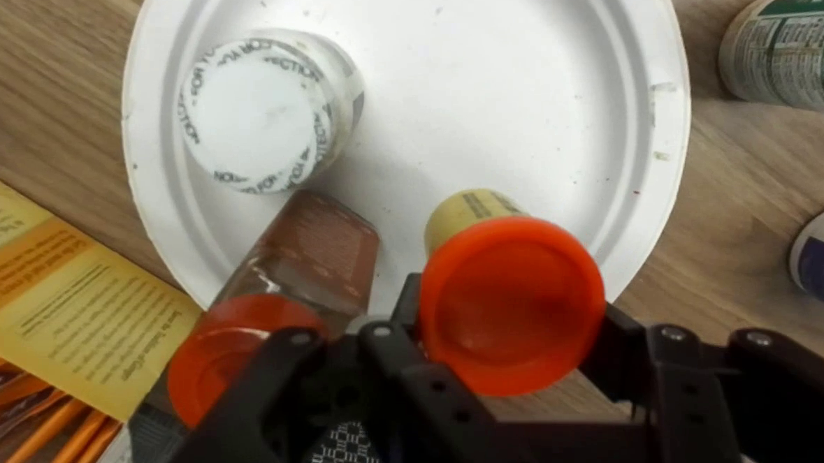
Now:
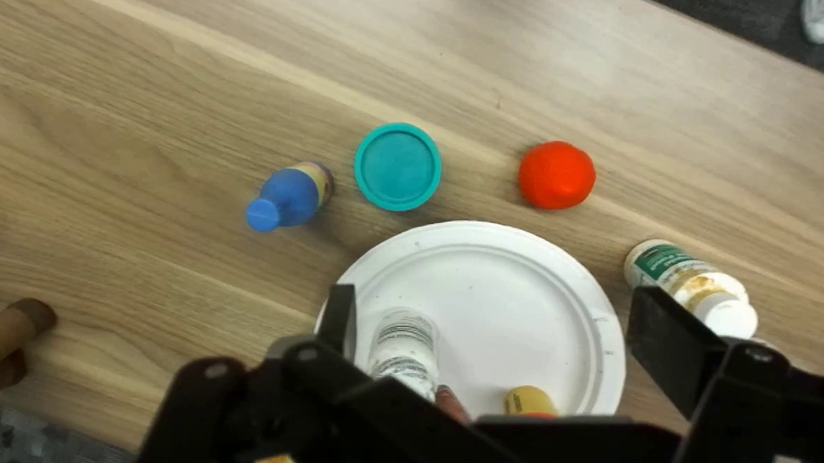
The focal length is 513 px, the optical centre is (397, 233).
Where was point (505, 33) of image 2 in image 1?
out of view
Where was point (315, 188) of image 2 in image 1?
out of view
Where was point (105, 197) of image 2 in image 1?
out of view
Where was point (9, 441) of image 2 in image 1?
out of view
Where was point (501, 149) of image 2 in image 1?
out of view
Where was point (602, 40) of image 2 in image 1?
out of view
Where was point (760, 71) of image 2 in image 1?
out of view
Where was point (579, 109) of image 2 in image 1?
out of view
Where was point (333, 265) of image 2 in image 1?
out of view
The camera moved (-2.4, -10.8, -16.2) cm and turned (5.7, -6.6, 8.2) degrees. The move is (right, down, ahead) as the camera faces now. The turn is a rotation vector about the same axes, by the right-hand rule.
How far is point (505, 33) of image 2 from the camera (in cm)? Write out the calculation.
Match in image 1: out of view, so can't triangulate
Estimated depth ≈ 32.7 cm
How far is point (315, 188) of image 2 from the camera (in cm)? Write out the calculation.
Match in image 1: out of view, so can't triangulate
Estimated depth ≈ 29.9 cm
